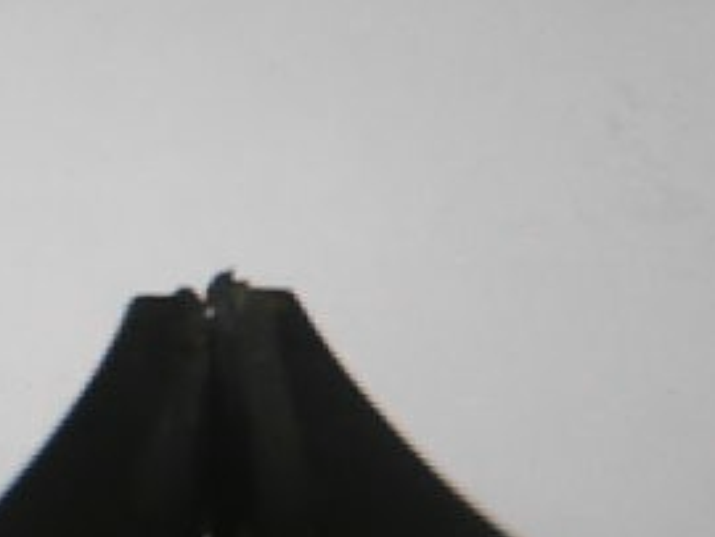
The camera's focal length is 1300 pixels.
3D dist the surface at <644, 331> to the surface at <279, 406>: 251 mm
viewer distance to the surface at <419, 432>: 325 mm
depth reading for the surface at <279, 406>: 99 mm
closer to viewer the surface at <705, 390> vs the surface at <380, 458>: The surface at <380, 458>
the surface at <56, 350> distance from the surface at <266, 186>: 66 mm
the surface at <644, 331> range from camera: 338 mm
